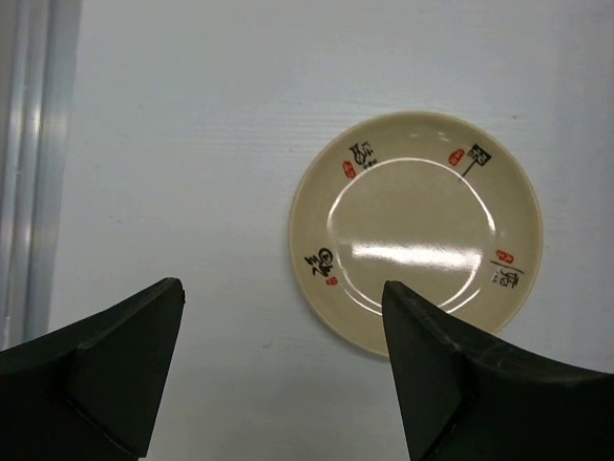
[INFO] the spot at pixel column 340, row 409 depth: 263 millimetres.
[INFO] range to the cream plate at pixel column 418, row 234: 265 millimetres.
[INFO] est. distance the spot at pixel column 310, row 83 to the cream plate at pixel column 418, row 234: 123 millimetres.
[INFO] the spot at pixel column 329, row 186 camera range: 266 millimetres.
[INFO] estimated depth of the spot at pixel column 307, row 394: 265 millimetres.
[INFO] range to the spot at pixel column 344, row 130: 276 millimetres.
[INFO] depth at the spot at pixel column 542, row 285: 261 millimetres.
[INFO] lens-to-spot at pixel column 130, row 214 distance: 281 millimetres.
